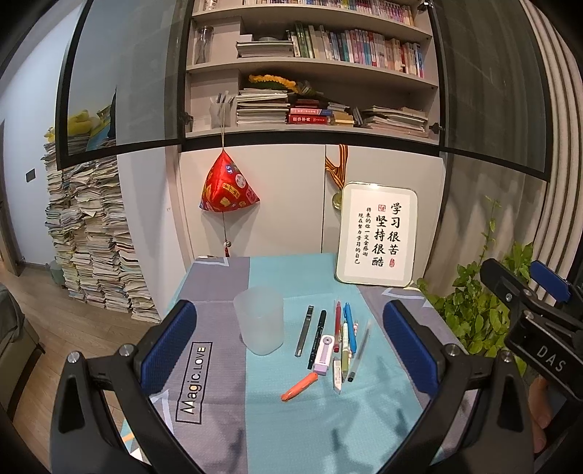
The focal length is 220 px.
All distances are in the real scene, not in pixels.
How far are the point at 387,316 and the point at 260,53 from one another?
0.88 m

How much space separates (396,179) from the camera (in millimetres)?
770

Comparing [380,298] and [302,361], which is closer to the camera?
[302,361]

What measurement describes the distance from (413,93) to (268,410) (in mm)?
1265

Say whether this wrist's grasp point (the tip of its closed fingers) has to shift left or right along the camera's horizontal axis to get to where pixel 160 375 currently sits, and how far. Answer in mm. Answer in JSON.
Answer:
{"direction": "left", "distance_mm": 53}

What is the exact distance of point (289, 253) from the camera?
2.858ft

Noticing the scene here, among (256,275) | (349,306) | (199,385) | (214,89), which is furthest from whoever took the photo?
(214,89)

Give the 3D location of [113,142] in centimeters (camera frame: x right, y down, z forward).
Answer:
(-71.0, -37.8, 61.2)

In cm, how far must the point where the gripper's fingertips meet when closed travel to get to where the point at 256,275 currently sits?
43.4

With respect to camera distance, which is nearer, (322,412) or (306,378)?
(322,412)

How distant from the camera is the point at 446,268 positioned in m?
0.88

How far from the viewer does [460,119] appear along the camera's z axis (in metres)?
0.63

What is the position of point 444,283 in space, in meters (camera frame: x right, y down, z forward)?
(0.736, 0.218, 0.889)

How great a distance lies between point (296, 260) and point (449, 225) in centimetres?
75.9

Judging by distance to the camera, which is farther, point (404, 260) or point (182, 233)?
point (182, 233)

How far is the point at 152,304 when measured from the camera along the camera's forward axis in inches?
37.88

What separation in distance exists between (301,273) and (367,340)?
249 mm

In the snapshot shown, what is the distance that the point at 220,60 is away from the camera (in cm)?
61.8

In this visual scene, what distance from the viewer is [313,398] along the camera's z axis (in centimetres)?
25.8

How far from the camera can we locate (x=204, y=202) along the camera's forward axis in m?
0.69

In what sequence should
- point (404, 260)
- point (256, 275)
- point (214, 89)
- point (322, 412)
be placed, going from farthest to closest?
point (214, 89)
point (256, 275)
point (404, 260)
point (322, 412)

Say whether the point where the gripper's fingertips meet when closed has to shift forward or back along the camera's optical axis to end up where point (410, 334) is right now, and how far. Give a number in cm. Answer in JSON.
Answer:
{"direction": "back", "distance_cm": 4.9}

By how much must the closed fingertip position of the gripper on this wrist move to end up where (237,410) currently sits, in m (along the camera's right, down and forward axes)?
(-0.077, 0.203, 0.105)

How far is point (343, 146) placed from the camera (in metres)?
0.71

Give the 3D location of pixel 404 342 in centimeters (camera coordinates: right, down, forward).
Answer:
(5.1, 4.8, 8.6)

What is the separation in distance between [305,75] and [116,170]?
0.87m

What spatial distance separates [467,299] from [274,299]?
620 mm
